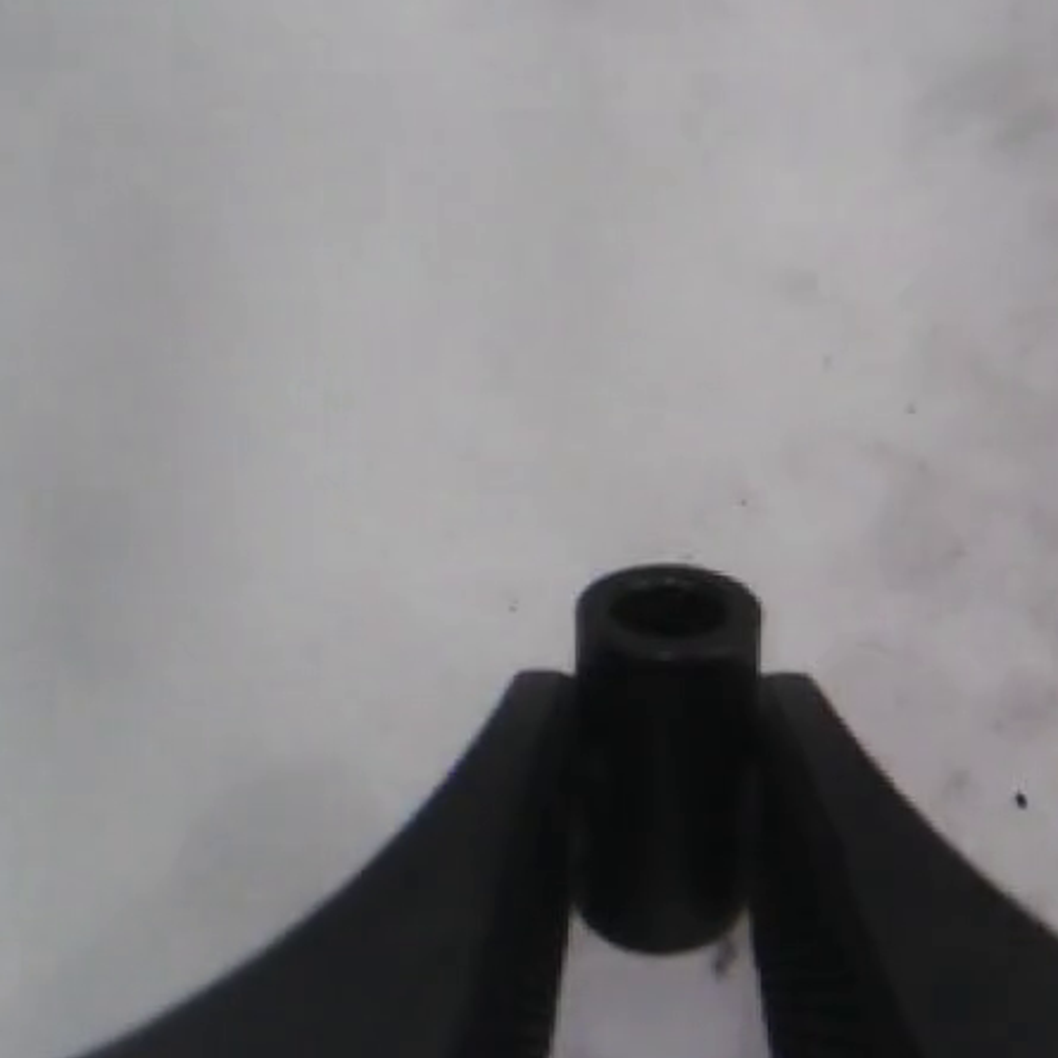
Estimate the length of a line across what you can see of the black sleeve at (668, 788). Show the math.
True size ≈ 3.7 cm
Edge pixels: (668, 564), (668, 954)
Size in pixels = 954 - 564 = 390 px
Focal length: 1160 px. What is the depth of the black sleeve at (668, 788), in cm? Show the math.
Distance = focal length × true size / size in pixels = 1160 × 3.7 / 390 = 11.0 cm
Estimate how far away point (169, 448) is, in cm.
16.7
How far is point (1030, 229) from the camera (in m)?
0.194
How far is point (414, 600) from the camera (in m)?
0.168
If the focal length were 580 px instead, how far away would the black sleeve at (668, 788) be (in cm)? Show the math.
Distance = focal length × true size / size in pixels = 580 × 3.7 / 390 = 5.5 cm
